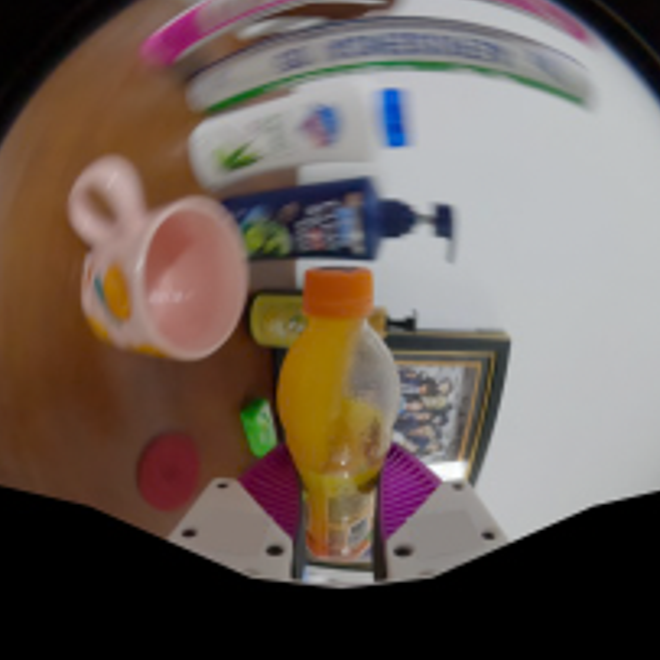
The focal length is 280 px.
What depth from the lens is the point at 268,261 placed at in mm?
398

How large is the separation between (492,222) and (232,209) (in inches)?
15.00

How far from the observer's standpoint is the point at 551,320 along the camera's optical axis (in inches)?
14.83

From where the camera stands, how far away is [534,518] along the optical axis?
1.466ft

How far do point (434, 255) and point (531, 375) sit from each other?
27.7cm

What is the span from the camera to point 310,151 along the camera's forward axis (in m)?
0.202

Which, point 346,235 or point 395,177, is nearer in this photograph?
point 346,235

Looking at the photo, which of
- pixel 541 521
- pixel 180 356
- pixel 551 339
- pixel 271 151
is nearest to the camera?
pixel 180 356

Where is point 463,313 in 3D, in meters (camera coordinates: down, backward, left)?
(-0.026, -0.421, -0.214)

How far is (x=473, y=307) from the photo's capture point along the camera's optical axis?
0.415m

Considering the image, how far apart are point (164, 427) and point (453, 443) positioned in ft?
1.406

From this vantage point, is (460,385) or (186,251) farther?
(460,385)

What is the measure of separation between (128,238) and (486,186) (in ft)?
1.557

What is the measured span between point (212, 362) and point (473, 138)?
0.521 meters

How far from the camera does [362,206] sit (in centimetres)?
22.0

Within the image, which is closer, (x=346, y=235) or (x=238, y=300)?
(x=238, y=300)

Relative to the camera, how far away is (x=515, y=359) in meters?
0.409

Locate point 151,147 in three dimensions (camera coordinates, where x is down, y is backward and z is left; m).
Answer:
(-0.160, -0.170, 0.161)

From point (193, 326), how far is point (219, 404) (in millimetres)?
166

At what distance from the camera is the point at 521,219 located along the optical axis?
0.360 m

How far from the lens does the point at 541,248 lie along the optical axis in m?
0.359

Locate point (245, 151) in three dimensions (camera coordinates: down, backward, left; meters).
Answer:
(-0.161, -0.211, 0.078)

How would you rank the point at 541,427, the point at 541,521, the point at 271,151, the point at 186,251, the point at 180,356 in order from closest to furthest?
the point at 180,356
the point at 186,251
the point at 271,151
the point at 541,427
the point at 541,521
